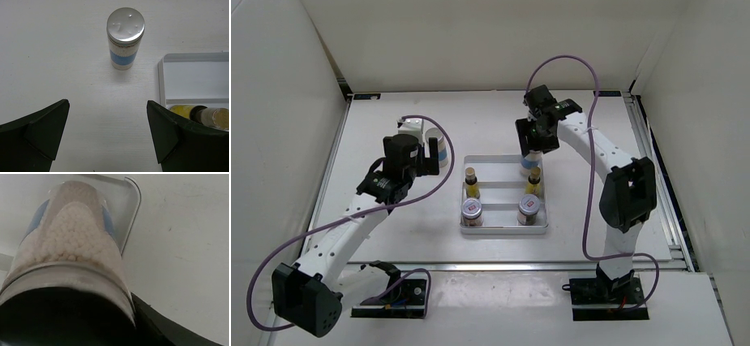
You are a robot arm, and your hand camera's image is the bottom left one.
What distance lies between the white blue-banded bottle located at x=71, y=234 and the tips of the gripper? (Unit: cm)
4 centimetres
